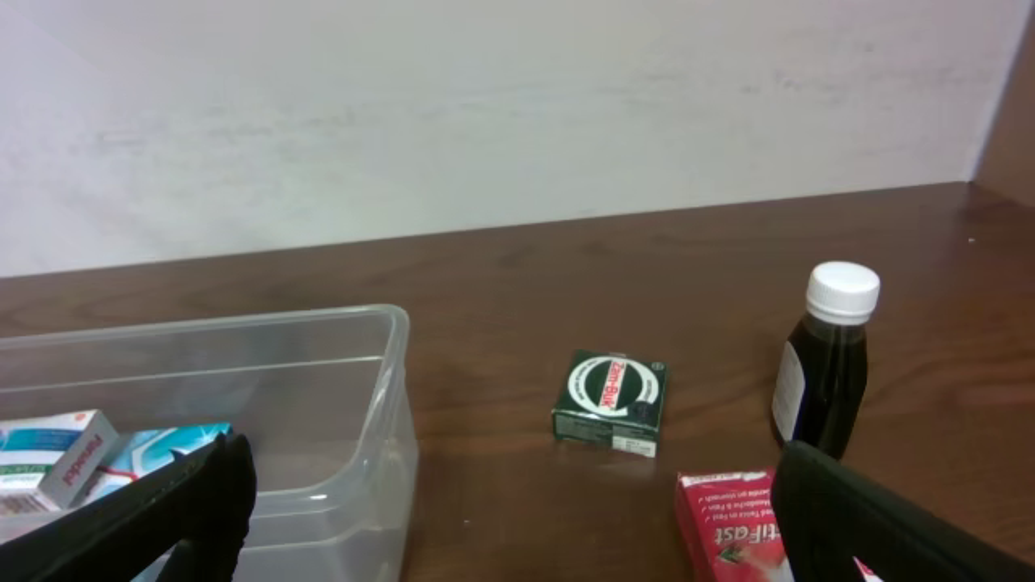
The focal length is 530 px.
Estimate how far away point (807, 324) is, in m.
0.267
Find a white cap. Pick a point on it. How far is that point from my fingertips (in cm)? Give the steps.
Where the fingertips would meet: at (511, 481), depth ≈ 9.5 cm
White cap: at (843, 293), depth ≈ 24.7 cm
Ahead = object depth - fingertip depth = 24.7 - 9.5 = 15.2 cm
Right of the fingertips ≈ 15.7 cm
Down from the fingertips ≈ -3.3 cm
Total distance = √(ahead² + right² + down²) = √(15.2² + 15.7² + (-3.3)²) = 22.1 cm
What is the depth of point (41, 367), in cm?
30.2
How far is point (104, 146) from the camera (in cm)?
54.6
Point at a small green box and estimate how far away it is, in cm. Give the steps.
Position in the image: (612, 393)
Edges: (561, 391), (661, 410)
Span in the image = √((661 - 561)² + (410 - 391)²) = 102 px
Physical span ≈ 6.0 cm
Distance = focal length · physical span / span in the image = 530 · 6.0 / 102 = 31.2 cm
